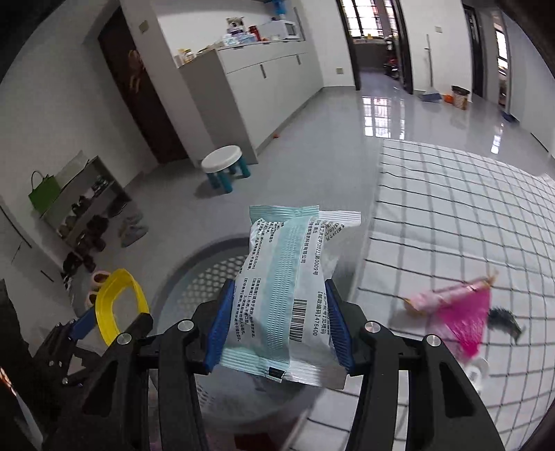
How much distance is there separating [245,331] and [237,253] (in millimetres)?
232

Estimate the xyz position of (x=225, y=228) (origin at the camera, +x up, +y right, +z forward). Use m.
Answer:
(0.043, -0.267, 1.063)

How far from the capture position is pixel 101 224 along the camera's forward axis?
151.8cm

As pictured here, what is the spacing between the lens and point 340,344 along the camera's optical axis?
7.8 cm

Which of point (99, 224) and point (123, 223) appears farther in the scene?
point (99, 224)

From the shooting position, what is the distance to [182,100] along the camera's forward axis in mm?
1156

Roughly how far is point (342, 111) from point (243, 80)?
3.764ft

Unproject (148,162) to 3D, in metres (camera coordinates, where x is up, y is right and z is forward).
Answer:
(0.872, -1.535, 2.063)

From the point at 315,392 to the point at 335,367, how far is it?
0.108 meters

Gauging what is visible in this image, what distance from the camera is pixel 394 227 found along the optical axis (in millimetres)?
272

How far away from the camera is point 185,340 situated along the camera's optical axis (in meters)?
0.068

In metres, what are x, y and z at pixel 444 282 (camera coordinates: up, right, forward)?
(-0.056, 0.205, 0.200)

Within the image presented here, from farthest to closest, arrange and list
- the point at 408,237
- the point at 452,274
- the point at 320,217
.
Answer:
the point at 408,237, the point at 452,274, the point at 320,217

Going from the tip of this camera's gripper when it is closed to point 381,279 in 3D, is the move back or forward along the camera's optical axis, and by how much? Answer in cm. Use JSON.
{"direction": "forward", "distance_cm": 10.0}

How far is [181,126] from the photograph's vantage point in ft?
4.428

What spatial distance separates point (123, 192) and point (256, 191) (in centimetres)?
148.1

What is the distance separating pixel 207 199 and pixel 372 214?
117.1 centimetres

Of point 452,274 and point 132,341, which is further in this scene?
point 452,274

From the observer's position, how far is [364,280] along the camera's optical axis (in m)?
0.234

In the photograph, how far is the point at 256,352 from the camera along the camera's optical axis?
0.097 meters

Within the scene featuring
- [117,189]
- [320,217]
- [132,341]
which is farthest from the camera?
[117,189]

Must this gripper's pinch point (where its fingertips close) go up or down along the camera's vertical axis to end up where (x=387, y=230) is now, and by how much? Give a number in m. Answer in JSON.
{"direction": "up", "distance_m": 0.044}

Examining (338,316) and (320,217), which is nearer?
(338,316)

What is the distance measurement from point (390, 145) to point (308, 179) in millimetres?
764

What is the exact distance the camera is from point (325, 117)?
5.766 feet

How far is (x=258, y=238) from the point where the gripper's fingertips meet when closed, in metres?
0.038

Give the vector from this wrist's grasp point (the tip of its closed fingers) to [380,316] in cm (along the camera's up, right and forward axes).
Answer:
(-5.1, 11.0, 7.3)
